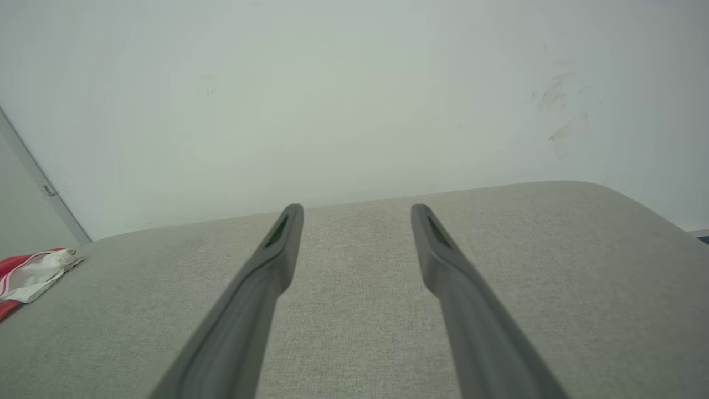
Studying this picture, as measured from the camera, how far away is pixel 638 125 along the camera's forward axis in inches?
21.46

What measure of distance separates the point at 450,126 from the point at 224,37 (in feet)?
1.716

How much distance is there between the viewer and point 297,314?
27.8 centimetres

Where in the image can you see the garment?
(28, 275)

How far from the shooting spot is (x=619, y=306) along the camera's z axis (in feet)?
0.729

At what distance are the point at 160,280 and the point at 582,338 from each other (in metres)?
0.492

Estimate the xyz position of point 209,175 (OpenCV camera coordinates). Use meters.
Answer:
(-0.380, -0.055, 0.715)

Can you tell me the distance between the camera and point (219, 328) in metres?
0.061

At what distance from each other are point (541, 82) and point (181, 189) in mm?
913

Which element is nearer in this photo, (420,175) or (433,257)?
(433,257)

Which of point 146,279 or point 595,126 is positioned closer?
point 146,279

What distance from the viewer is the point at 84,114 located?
26.80 inches

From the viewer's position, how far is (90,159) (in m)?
0.738

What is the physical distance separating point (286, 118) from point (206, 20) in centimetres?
25.6

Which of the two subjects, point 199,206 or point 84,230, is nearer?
point 199,206

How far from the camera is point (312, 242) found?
39.2 centimetres

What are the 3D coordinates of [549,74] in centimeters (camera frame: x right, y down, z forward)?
(39.8, -24.5, 52.6)

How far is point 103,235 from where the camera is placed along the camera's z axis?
2.845ft
